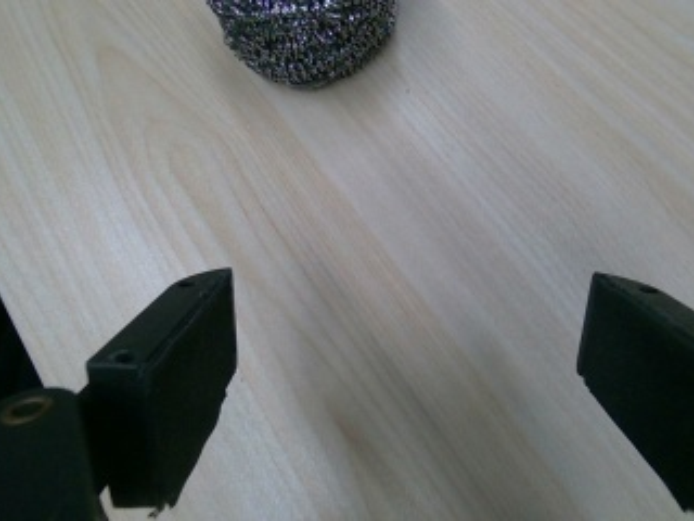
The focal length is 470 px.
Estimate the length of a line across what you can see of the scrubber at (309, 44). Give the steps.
Actual span ≈ 4.9 cm
Edges: (226, 44), (384, 44)
Span in pixels = 384 - 226 = 158 px
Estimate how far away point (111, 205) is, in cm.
15.4
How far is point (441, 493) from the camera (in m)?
0.126
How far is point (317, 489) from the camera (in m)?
0.128
